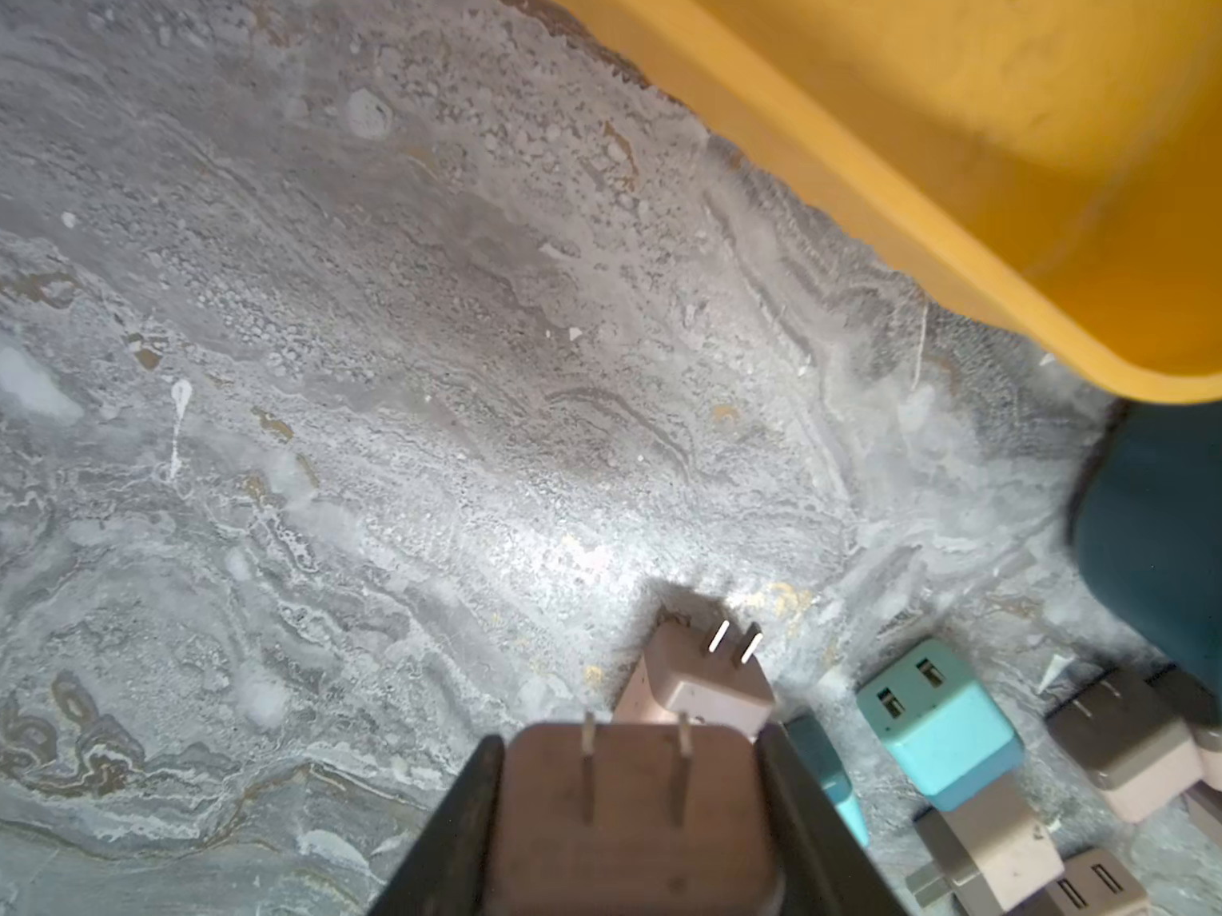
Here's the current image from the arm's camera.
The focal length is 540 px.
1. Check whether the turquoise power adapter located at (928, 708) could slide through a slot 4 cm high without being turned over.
Yes
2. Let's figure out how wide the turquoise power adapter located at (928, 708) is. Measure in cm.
Approx. 3.8 cm
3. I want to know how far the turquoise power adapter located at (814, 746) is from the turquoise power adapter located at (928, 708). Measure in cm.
Approx. 4.4 cm
